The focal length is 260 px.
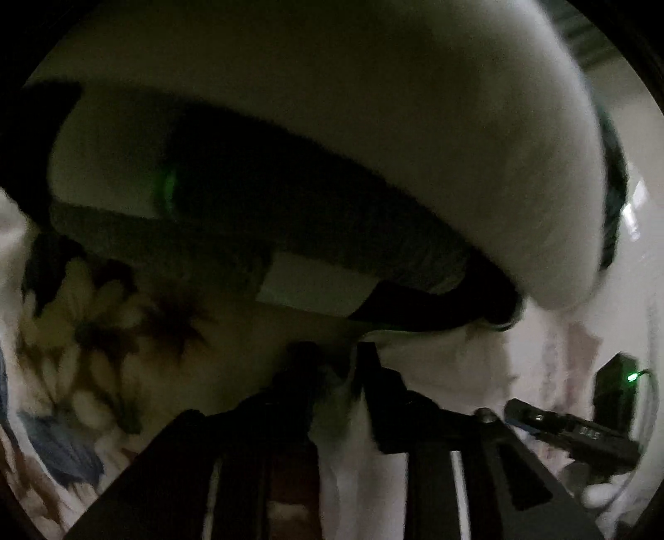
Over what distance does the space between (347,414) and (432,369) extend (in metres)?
0.083

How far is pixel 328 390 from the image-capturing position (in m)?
0.127

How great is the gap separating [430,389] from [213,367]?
15.1 centimetres

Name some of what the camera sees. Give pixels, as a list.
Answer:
- green light (633, 377)

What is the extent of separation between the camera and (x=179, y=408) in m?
0.099

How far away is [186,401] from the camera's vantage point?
10.2 centimetres

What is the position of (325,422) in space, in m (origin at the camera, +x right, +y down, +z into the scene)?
(-0.006, 0.080, 0.125)

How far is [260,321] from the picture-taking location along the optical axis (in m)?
0.132

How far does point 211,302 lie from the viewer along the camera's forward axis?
123 millimetres

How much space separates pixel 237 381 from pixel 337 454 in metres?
0.069

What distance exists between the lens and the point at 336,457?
0.116 metres

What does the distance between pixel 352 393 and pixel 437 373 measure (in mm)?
87

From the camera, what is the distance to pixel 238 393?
0.118 meters

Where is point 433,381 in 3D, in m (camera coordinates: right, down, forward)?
(0.074, 0.079, 0.172)

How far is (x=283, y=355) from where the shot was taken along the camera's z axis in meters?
0.134
